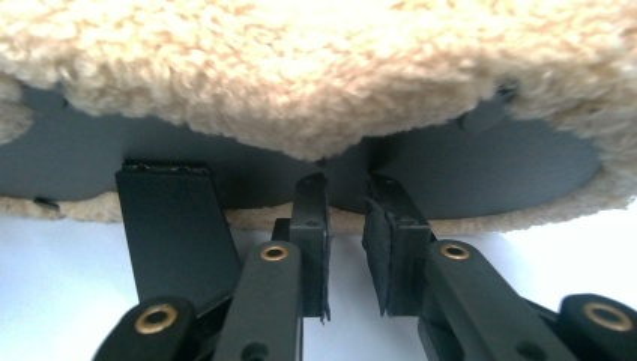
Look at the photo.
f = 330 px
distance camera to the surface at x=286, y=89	2.6 inches
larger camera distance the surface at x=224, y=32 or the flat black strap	the flat black strap
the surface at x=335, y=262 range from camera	6.3 inches
